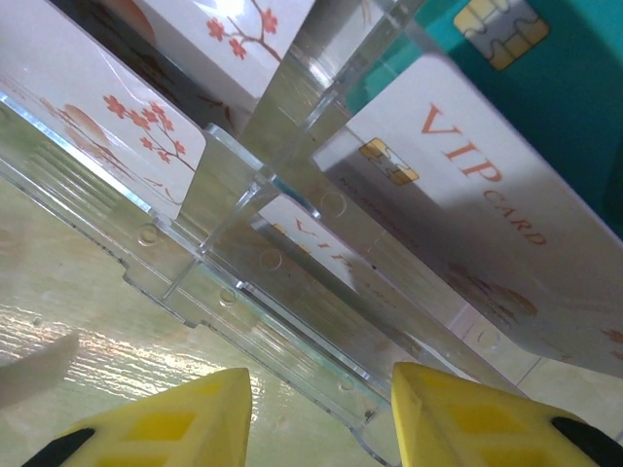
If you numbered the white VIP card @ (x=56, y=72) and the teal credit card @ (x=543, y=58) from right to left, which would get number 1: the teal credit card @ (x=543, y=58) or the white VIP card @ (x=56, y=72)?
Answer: The teal credit card.
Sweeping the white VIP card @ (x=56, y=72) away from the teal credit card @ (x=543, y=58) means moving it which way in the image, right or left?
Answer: Left.
